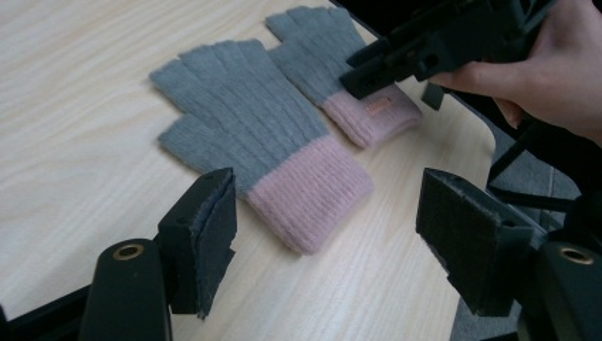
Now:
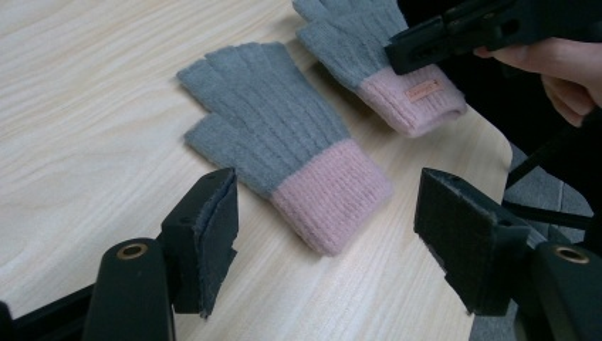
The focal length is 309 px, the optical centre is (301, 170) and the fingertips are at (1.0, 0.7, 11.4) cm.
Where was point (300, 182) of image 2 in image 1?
[276, 181]
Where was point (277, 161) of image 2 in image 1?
[253, 160]
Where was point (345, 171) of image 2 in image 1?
[323, 168]
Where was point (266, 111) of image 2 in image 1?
[242, 110]
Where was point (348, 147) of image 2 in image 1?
[327, 143]
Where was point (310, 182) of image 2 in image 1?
[286, 181]
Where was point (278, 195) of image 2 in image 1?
[254, 195]
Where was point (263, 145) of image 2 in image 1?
[238, 145]
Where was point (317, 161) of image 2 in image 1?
[294, 159]
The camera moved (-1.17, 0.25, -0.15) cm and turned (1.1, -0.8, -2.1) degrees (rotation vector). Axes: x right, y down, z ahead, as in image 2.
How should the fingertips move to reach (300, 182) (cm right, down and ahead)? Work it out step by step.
In image 1: (276, 181)
Lens distortion: small
Corrected for the turn = (276, 181) rotated by (-1.1, 0.8, 2.1) degrees = (280, 186)
Shift in x = 280 - 300 = -20 px
Pixels from centre = 280 - 301 = -21 px
Depth = (focal length · move right - pixels from centre · move ahead) / shift = (309 · (-1.17) - (-21) · (-0.15)) / (-20) = (-361.53 - 3.15) / (-20) = -364.68 / (-20) = 18.2 cm
Right of the camera = (x - centre x) · depth / focal length = (300 - 301) · 18.2 / 309 = -0.1 cm
Down from the camera = (y - centre y) · depth / focal length = (182 - 170) · 18.2 / 309 = 0.7 cm
From the fingertips = (right, down, depth) - fingertips = (-0.1, 0.7, 18.2) - (1.0, 0.7, 11.4) = (-1.1, 0.0, 6.8) cm
Is that point where the fingertips would close? no
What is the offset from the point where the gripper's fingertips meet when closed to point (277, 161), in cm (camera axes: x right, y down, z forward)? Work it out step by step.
In image 1: (253, 160)
Lens distortion: small
Corrected for the turn = (253, 160) rotated by (-1.1, 0.8, 2.1) degrees = (258, 164)
Shift in x = 258 - 277 = -19 px
Pixels from centre = 258 - 301 = -43 px
Depth = (focal length · move right - pixels from centre · move ahead) / shift = (309 · (-1.17) - (-43) · (-0.15)) / (-19) = (-361.53 - 6.45) / (-19) = -367.98 / (-19) = 19.4 cm
Right of the camera = (x - centre x) · depth / focal length = (277 - 301) · 19.4 / 309 = -1.5 cm
Down from the camera = (y - centre y) · depth / focal length = (161 - 170) · 19.4 / 309 = -0.6 cm
From the fingertips = (right, down, depth) - fingertips = (-1.5, -0.6, 19.4) - (1.0, 0.7, 11.4) = (-2.5, -1.3, 8.0) cm
Is that point where the fingertips would close? no
